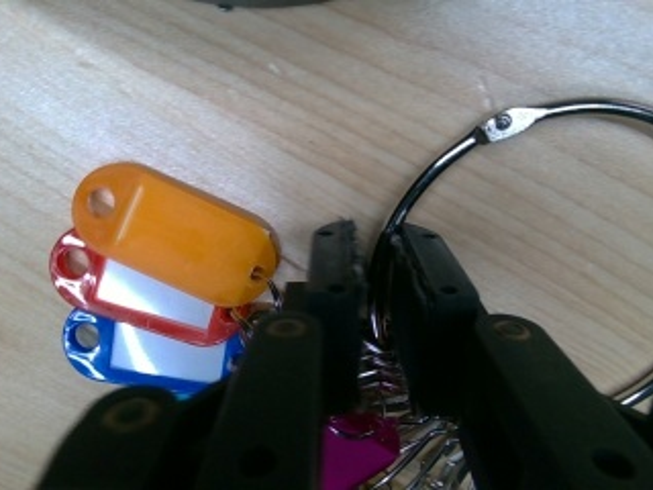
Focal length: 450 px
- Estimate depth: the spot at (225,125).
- about 9.9 centimeters
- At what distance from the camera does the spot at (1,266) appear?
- about 11.1 centimeters
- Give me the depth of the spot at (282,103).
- about 9.7 centimeters
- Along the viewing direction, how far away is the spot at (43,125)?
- about 10.0 centimeters
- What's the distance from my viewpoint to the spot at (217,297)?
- about 10.3 centimeters
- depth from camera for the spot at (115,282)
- about 10.5 centimeters
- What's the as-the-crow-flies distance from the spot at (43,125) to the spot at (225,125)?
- about 4.1 centimeters
